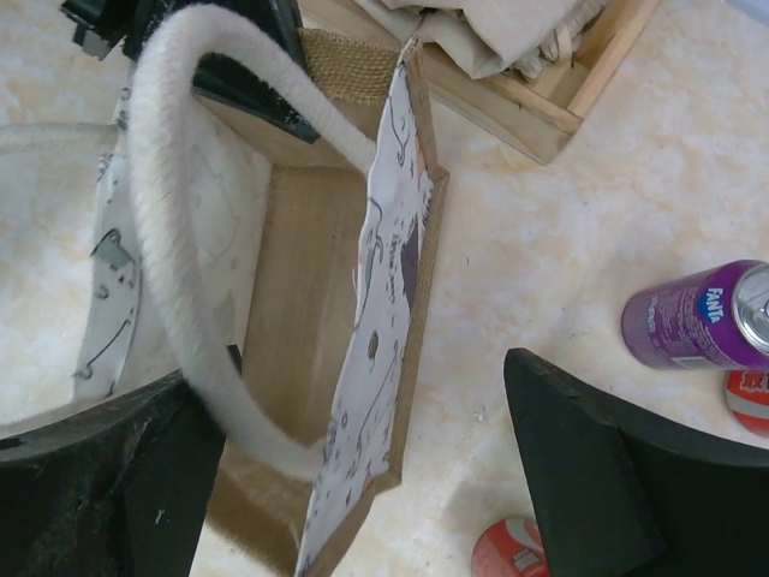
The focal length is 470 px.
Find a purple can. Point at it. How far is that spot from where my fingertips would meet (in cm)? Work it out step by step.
Where the fingertips would meet: pixel (372, 356), depth ≈ 14.9 cm
Purple can: pixel (697, 319), depth ≈ 27.5 cm
Ahead = object depth − fingertip depth = 27.5 − 14.9 = 12.6 cm
Right of the fingertips ≈ 18.9 cm
Down from the fingertips ≈ -0.4 cm
Distance = √(ahead² + right² + down²) = √(12.6² + 18.9² + (-0.4)²) = 22.7 cm
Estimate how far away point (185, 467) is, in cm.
10.9
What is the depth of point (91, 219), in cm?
36.7
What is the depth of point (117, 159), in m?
0.194
